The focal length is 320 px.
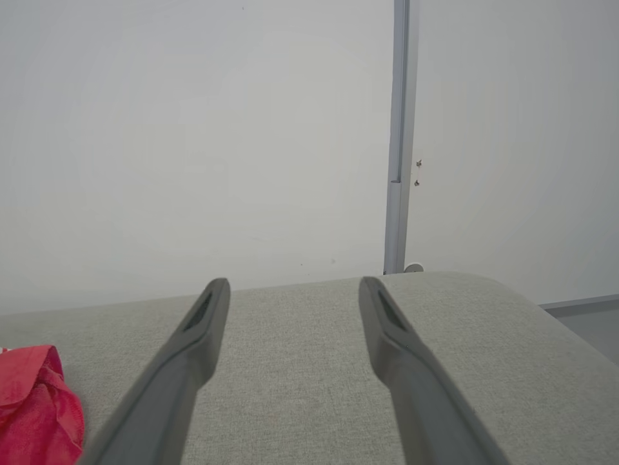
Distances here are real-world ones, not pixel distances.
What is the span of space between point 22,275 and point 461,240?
2.980ft

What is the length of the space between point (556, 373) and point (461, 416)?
306 millimetres

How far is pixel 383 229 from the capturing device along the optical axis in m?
0.63

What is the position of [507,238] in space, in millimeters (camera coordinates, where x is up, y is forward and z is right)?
(-15, 764, 460)

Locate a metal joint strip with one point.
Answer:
[398, 129]

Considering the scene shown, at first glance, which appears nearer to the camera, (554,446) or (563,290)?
(554,446)

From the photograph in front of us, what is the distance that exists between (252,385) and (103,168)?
0.46m

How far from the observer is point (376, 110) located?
56.2 centimetres

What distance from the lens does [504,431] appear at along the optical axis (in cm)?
22.7

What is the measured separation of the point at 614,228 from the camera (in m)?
0.80

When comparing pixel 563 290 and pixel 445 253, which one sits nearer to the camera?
pixel 445 253

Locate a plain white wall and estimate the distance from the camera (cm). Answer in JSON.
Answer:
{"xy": [132, 129], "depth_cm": 50.8}

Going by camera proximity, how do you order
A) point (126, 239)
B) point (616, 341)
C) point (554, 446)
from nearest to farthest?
point (554, 446) → point (126, 239) → point (616, 341)

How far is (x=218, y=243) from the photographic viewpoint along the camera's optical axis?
23.37 inches

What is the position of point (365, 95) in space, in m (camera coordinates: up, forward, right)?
(0.225, 0.552, 0.092)

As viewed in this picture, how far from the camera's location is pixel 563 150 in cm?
71.3

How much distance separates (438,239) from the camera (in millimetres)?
739

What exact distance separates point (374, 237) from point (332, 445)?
18.03 inches

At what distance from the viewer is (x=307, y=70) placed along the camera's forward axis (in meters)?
0.53
